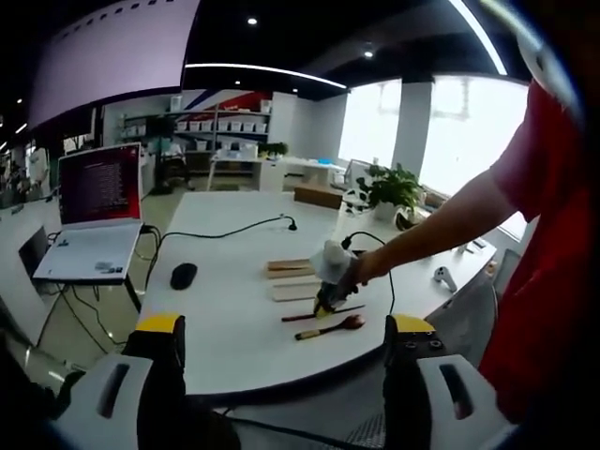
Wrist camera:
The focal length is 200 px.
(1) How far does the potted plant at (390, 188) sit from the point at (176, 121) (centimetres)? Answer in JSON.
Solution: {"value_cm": 621.3}
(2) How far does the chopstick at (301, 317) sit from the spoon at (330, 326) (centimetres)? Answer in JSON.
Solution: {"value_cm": 7.3}
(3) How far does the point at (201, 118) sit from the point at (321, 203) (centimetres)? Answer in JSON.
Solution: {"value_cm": 555.8}
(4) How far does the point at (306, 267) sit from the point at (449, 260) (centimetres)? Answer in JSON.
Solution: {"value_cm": 77.8}
